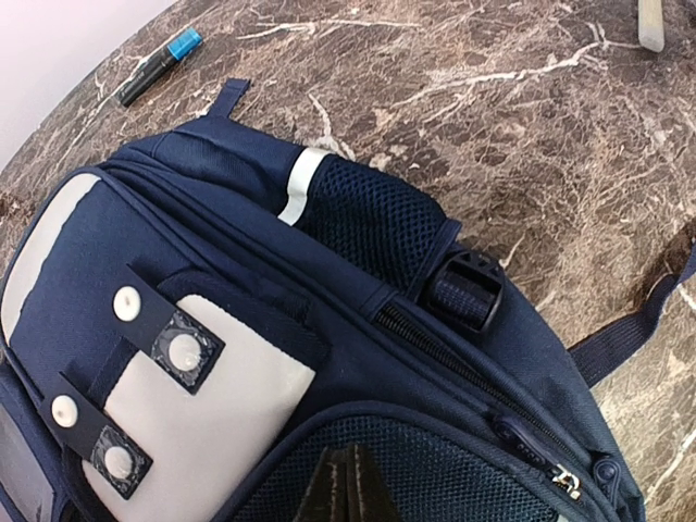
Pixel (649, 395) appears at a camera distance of 0.15 m.
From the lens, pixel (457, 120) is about 0.22 m away.
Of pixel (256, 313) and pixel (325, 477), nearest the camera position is pixel (325, 477).
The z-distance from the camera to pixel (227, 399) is 0.13 m.
